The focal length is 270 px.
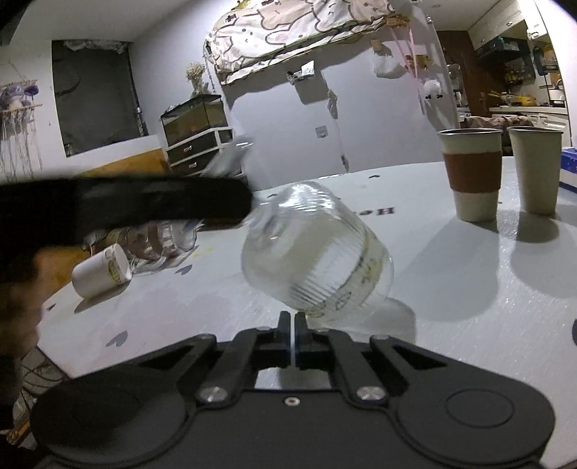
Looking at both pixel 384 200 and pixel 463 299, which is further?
pixel 384 200

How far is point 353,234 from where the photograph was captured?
144mm

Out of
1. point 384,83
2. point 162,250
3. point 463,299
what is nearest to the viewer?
point 463,299

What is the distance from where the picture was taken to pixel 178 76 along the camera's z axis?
1.26 meters

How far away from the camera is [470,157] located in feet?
0.74

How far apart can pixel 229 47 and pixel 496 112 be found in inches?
111.39

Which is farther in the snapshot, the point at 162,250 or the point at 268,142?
the point at 268,142

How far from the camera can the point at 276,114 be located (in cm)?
123.9

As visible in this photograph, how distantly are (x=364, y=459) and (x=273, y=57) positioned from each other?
4.659 ft

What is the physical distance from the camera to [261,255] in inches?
5.86

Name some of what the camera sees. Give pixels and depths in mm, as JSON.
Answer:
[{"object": "white table", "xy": [451, 289], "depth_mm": 180}, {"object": "brown sleeve", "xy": [471, 173], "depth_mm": 233}]

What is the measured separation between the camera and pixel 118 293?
34.5cm

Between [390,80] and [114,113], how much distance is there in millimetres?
1576

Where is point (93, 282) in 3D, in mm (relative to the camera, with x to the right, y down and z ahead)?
(-314, 50, 333)

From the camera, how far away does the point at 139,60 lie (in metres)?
1.25

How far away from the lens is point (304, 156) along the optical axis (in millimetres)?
1304

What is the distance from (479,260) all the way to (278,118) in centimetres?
127.5

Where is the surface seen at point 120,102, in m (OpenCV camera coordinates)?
(-1.118, -0.947, 1.258)
